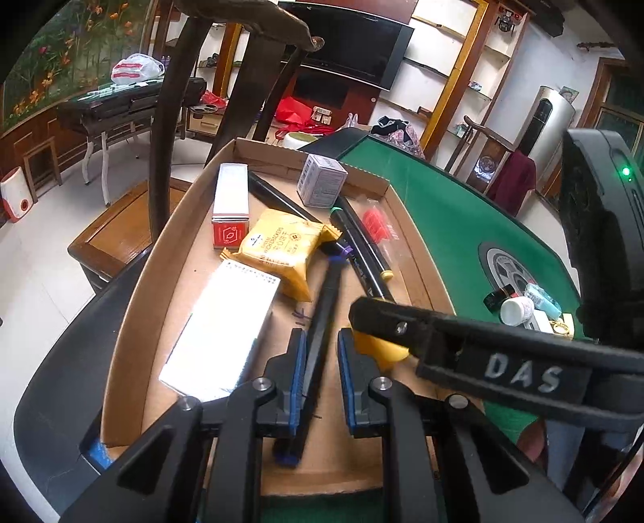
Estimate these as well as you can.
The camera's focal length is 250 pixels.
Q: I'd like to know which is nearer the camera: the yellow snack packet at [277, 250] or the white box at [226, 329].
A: white box
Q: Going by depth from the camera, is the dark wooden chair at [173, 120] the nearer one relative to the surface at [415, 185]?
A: yep
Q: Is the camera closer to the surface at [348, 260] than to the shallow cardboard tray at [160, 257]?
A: nope
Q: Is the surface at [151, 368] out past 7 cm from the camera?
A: yep
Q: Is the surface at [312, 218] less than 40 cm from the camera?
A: yep
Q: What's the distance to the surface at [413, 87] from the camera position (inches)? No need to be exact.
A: 65
